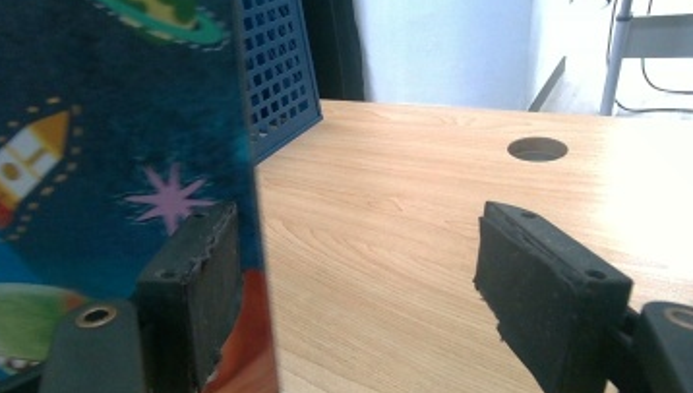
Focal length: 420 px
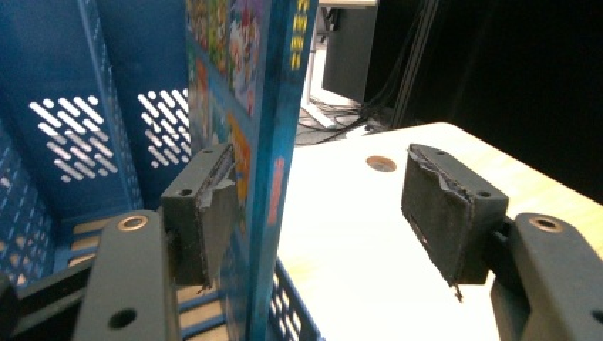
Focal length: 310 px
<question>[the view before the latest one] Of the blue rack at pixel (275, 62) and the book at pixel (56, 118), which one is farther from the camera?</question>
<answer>the blue rack</answer>
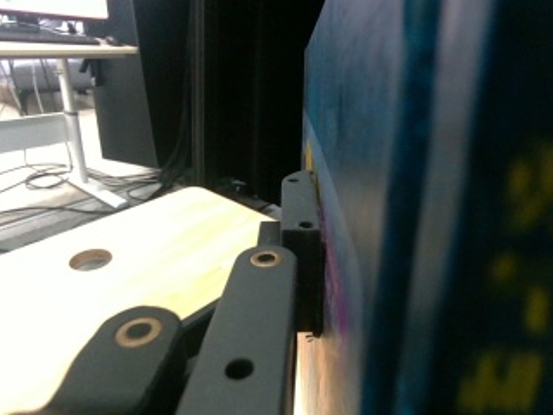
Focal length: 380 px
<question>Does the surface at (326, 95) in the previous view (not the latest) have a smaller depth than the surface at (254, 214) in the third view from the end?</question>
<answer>no</answer>
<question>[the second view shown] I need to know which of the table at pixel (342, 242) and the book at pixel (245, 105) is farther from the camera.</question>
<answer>the table</answer>
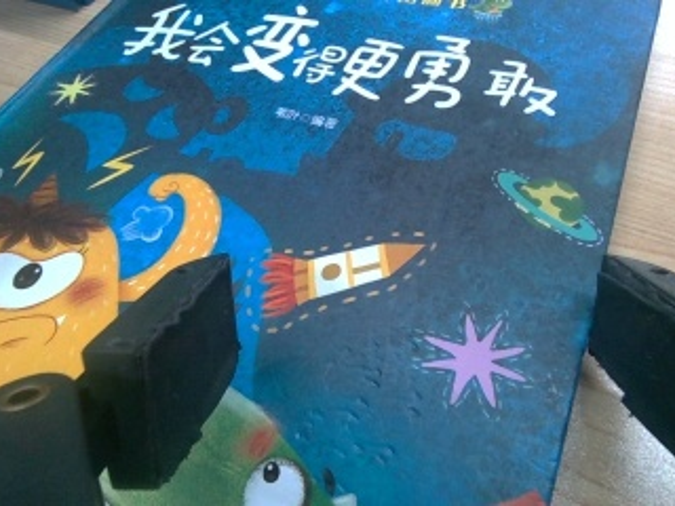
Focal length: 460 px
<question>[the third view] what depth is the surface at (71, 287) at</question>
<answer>44.9 cm</answer>
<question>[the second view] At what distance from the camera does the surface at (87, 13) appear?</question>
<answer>17.9 cm</answer>
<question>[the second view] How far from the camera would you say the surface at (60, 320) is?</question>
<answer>6.2 cm</answer>
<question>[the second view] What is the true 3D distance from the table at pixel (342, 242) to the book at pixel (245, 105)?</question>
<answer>26.2 cm</answer>
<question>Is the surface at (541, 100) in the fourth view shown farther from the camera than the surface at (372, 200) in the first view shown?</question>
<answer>no</answer>
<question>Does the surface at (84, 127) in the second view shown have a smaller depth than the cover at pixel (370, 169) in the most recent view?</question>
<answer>no</answer>
